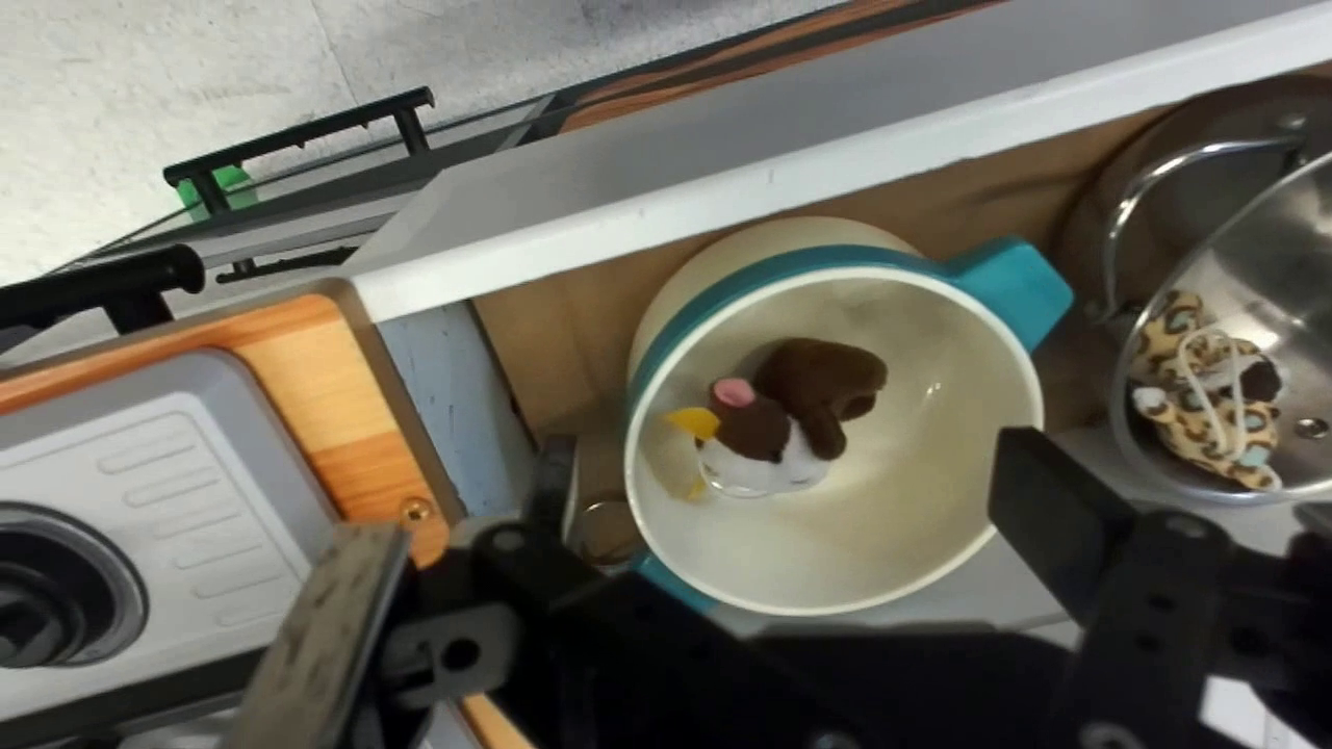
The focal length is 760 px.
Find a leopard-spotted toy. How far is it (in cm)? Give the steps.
Pixel: (1195, 362)
Endpoints: (1172, 451), (1259, 350)
Size in the image = sqrt((1259 - 1172)^2 + (451 - 350)^2) = 133 px
Physical size ≈ 4.0 cm
Depth = focal length * physical size / size in the image = 760 * 4.0 / 133 = 22.9 cm
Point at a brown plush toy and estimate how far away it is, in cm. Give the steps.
Pixel: (770, 435)
Endpoints: (701, 471), (882, 362)
Size in the image = sqrt((882 - 701)^2 + (471 - 362)^2) = 211 px
Physical size ≈ 6.8 cm
Depth = focal length * physical size / size in the image = 760 * 6.8 / 211 = 24.5 cm
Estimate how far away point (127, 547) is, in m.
0.186
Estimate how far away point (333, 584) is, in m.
0.101
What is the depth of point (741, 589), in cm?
24.9
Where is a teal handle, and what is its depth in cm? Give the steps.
Pixel: (1005, 274)
Endpoints: (975, 248), (1057, 322)
Size in the image = sqrt((1057 - 975)^2 + (322 - 248)^2) = 110 px
Physical size ≈ 3.0 cm
Depth = focal length * physical size / size in the image = 760 * 3.0 / 110 = 20.7 cm
